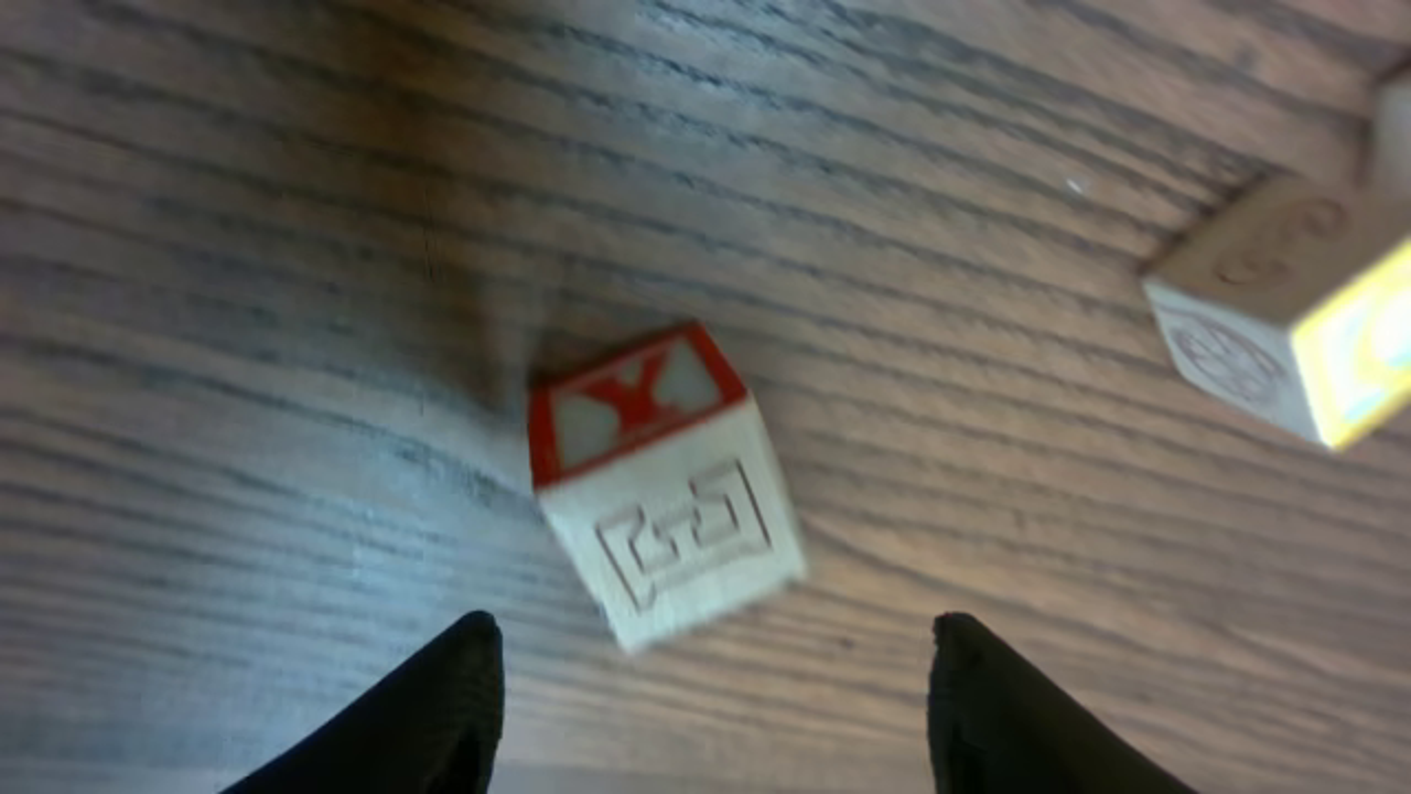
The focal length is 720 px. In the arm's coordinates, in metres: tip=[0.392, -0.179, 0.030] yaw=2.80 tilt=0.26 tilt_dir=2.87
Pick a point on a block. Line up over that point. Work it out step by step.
Block: at (658, 477)
Spot straight below the gripper: (692, 628)
Error right in the picture ≈ -0.005 m
Error up in the picture ≈ 0.025 m
Picture right, in the arm's axes = (cos(yaw), sin(yaw)) = (cos(2.80), sin(2.80)) = (-0.942, 0.335)
Picture up, in the arm's axes = (-sin(yaw), cos(yaw)) = (-0.335, -0.942)
Move = error right × picture right + error up × picture up = -0.005 × (-0.942, 0.335) + 0.025 × (-0.335, -0.942) = (-0.004, -0.025) m
Goal = tip + move = (0.392, -0.179) + (-0.004, -0.025) = (0.388, -0.204) m
Length of the move = √((-0.004)² + (-0.025)²) = 0.025 m
Lined up to begin with (within 0.02 m)? 0.025 ≥ 0.02, so no
